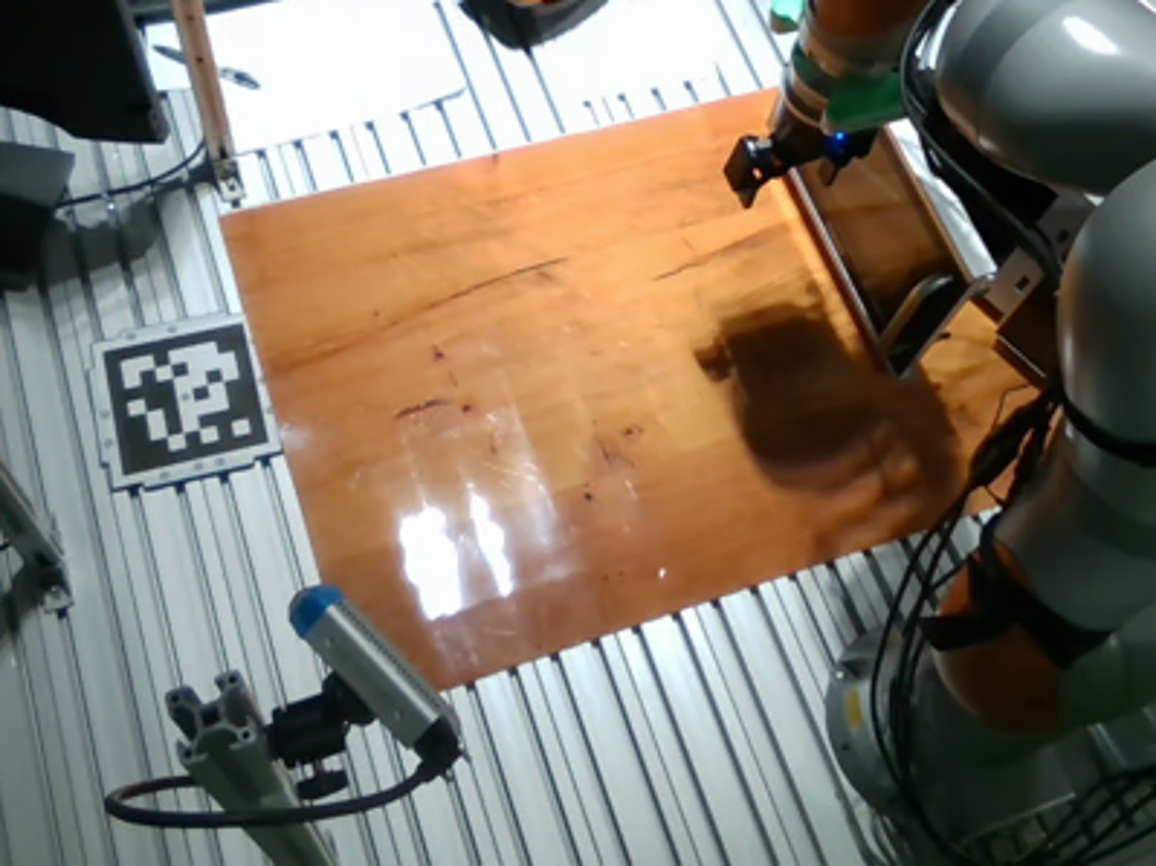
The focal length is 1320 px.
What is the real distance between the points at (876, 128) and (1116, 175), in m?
0.435
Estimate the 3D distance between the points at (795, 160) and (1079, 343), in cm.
52.5
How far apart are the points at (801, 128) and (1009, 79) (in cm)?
36.7
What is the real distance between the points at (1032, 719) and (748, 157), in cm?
55.7
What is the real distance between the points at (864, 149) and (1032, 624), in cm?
53.9
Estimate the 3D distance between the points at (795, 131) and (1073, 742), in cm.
57.0
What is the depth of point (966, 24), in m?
0.875
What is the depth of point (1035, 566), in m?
0.911
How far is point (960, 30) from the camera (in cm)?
87.9
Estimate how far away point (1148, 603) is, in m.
0.884
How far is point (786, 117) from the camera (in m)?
1.213
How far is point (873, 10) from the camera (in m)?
1.012
